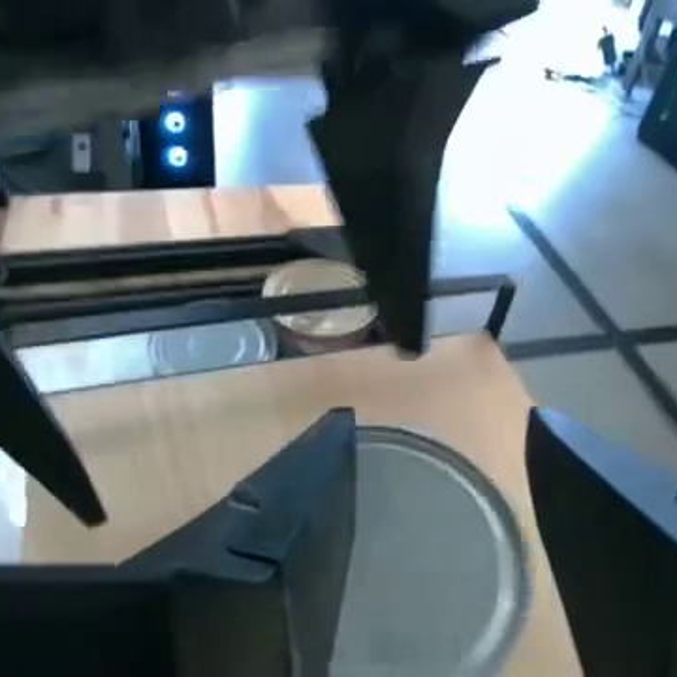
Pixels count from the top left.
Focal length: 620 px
What's the distance from the claw tips to the low light-wood shelf board at 172,435?

Around 156 mm.

